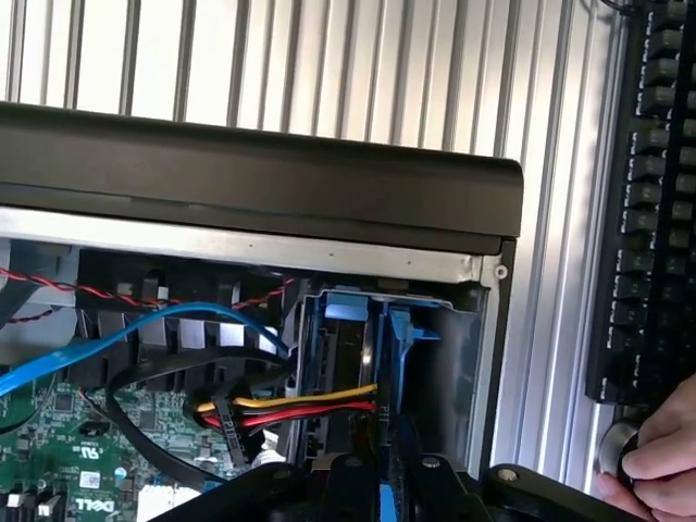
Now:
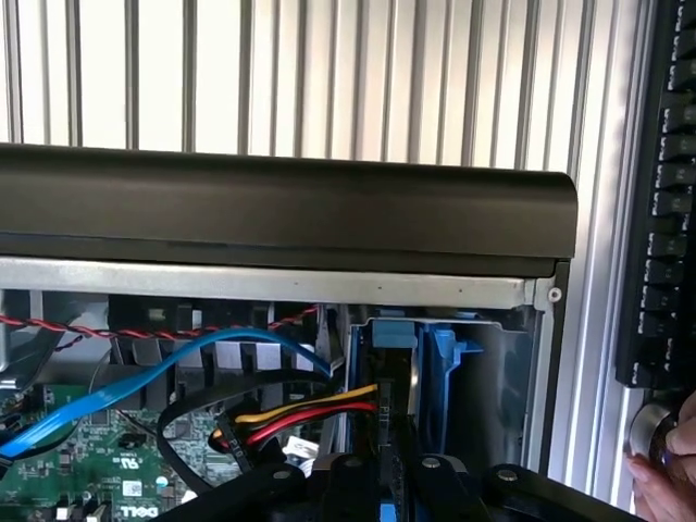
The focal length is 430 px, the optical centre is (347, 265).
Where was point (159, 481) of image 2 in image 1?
[118, 472]
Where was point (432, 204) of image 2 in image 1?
[384, 178]
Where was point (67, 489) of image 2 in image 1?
[23, 477]
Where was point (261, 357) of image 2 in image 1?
[224, 337]
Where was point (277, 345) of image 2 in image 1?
[241, 326]
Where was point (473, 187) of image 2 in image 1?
[428, 165]
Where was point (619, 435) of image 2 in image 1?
[589, 451]
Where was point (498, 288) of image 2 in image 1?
[446, 262]
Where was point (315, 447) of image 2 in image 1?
[275, 438]
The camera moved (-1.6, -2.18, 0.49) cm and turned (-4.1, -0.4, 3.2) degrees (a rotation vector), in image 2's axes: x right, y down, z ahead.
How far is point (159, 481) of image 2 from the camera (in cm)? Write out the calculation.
In image 1: (118, 472)
Lens distortion: small
Without the rotation = (118, 472) rotated by (4.1, 0.4, -3.2) degrees = (140, 446)
Parallax in y = 446 - 481 = -35 px
Pixels from centre = 446 - 265 = 181 px
Depth = (focal length * move down - pixels from centre * move ahead) / parallax = (430 * (-2.18) - 181 * 0.49) / (-35) = (-937.4 - 88.69) / (-35) = -1026.09 / (-35) = 29.3 cm
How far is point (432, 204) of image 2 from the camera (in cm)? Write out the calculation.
In image 1: (384, 178)
Lens distortion: small
Without the rotation = (384, 178) rotated by (4.1, 0.4, -3.2) degrees = (382, 143)
Parallax in y = 143 - 204 = -61 px
Pixels from centre = 143 - 265 = -122 px
Depth = (focal length * move down - pixels from centre * move ahead) / parallax = (430 * (-2.18) - (-122) * 0.49) / (-61) = (-937.4 - (-59.78)) / (-61) = -877.62 / (-61) = 14.4 cm
